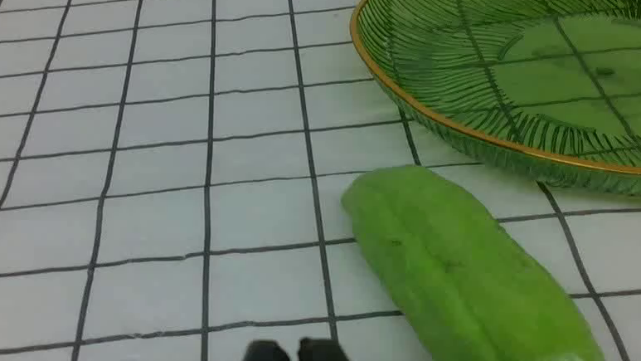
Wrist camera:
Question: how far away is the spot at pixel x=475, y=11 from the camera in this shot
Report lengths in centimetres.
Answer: 43.7

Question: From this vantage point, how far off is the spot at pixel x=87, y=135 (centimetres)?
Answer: 37.5

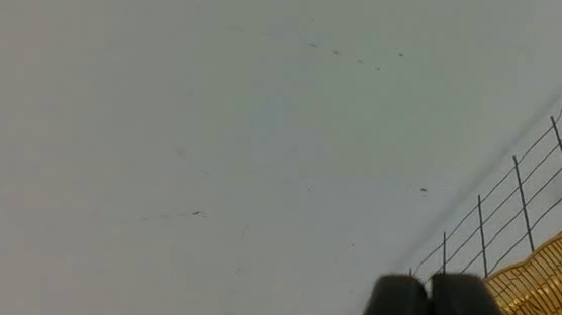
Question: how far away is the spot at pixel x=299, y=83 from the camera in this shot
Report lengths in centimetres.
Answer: 80.3

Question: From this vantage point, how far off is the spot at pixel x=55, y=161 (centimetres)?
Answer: 86.5

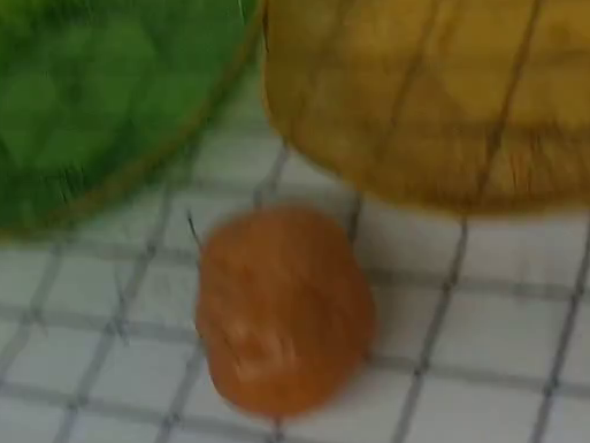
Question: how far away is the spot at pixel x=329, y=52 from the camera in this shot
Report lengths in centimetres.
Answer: 51.7

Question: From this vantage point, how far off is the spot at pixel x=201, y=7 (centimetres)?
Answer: 57.7

